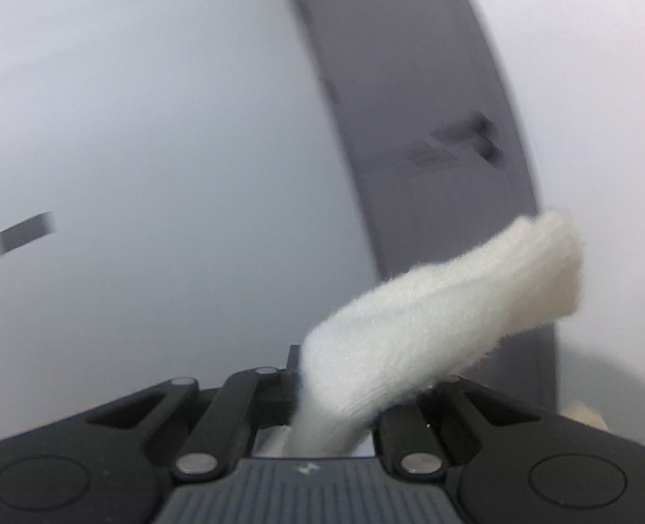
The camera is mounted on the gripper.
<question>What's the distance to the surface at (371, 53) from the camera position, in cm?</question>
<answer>The camera is 120.3 centimeters from the surface at (371, 53).</answer>
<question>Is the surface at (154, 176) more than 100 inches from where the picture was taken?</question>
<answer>nope</answer>
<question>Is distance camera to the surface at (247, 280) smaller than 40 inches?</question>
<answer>nope</answer>
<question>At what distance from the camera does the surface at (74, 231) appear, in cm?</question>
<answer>About 132.8 centimeters from the camera.</answer>
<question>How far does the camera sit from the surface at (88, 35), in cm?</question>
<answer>The surface at (88, 35) sits about 123.8 centimeters away.</answer>
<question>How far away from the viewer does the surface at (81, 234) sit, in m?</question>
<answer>1.341 meters from the camera.</answer>
